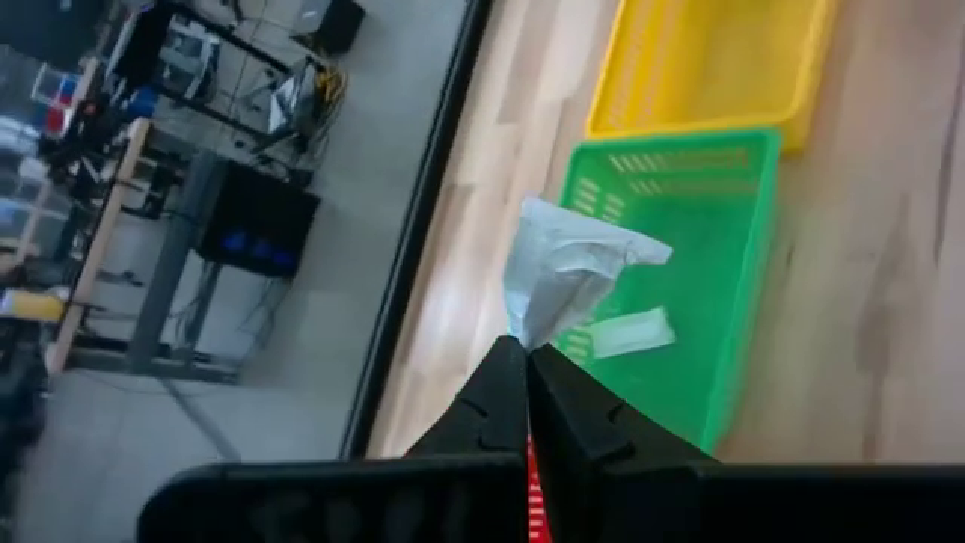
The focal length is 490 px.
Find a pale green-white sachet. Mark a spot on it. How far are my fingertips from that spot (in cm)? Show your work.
Where the fingertips would meet: at (532, 361), depth ≈ 11.0 cm
Pale green-white sachet: at (634, 334), depth ≈ 28.7 cm
Forward = object depth - fingertip depth = 28.7 - 11.0 = 17.7 cm
Right of the fingertips ≈ 7.6 cm
Down from the fingertips ≈ 1.5 cm
Distance = sqrt(forward^2 + right^2 + down^2) = sqrt(17.7^2 + 7.6^2 + 1.5^2) = 19.3 cm
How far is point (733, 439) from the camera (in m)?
0.241
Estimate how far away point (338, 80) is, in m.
2.940
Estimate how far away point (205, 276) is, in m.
2.825
